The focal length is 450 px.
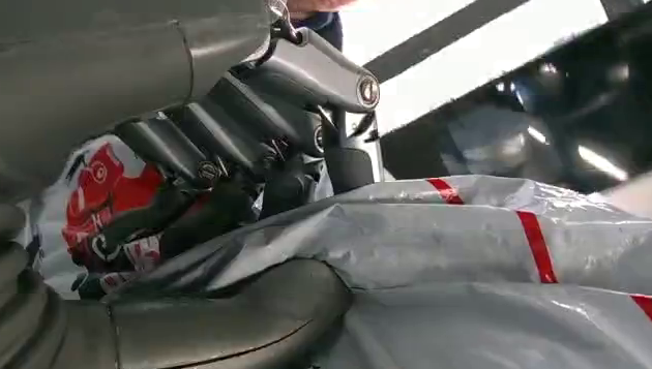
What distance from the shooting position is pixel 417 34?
2076 millimetres

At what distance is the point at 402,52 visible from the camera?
6.906 feet

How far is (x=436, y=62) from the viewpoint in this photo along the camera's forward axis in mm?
2082

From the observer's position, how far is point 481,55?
6.659ft

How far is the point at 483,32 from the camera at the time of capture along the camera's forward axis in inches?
79.18
